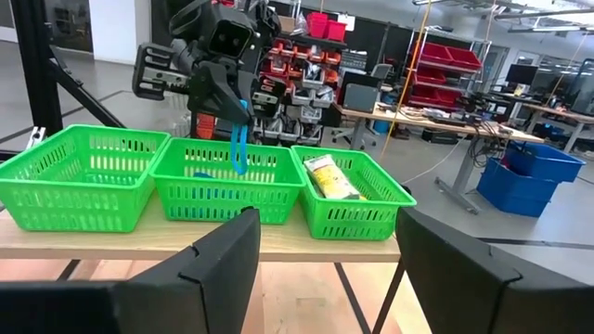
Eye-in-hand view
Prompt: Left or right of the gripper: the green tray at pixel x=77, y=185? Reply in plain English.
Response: Relative to my fingers, the green tray at pixel x=77, y=185 is on my left.

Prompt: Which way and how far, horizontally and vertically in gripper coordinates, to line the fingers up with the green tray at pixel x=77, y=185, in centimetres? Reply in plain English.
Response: In gripper coordinates, pointing the fingers straight at the green tray at pixel x=77, y=185 calls for a shift of 19.2cm to the left and 4.2cm down.

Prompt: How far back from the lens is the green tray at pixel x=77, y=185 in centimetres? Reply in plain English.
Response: The distance from the camera to the green tray at pixel x=77, y=185 comes out to 24.2cm.

